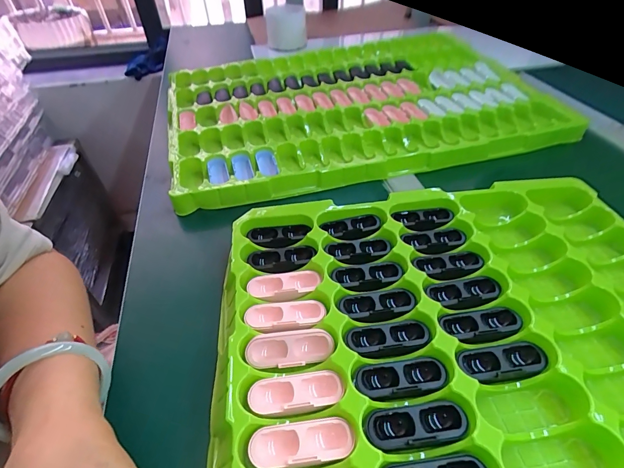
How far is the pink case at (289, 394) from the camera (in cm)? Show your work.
Opposite edges: (247, 401), (343, 387)
Real span ≈ 6.7 cm
Span in pixels = √((343 - 247)² + (401 - 387)²) = 97 px
Focal length ≈ 340 px
Distance = focal length · real span / span in pixels = 340 · 6.7 / 97 = 23.5 cm
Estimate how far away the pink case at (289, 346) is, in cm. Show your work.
Opposite edges: (244, 354), (334, 344)
Real span ≈ 6.7 cm
Span in pixels = √((334 - 244)² + (354 - 344)²) = 91 px
Distance = focal length · real span / span in pixels = 340 · 6.7 / 91 = 25.0 cm
